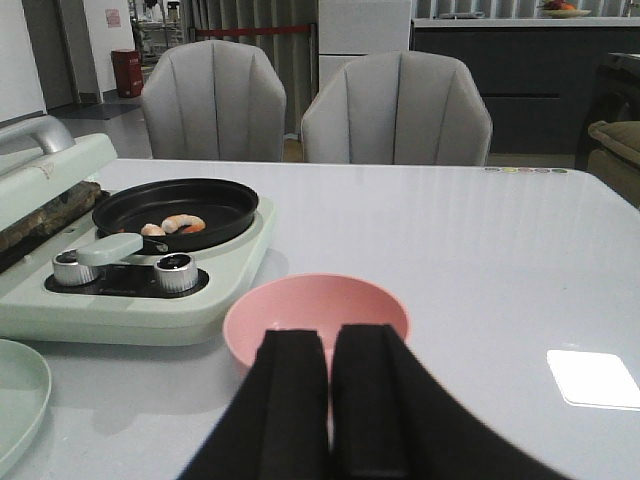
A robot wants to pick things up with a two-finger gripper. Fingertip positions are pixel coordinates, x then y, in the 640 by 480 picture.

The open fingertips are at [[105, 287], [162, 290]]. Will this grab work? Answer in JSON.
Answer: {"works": false, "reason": "finger_hits_object"}

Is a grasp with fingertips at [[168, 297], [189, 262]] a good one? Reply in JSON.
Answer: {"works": true}

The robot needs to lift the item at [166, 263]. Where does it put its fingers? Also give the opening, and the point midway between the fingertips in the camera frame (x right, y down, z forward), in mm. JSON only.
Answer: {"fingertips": [[141, 284], [211, 273]], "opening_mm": 54, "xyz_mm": [-113, 40, 395]}

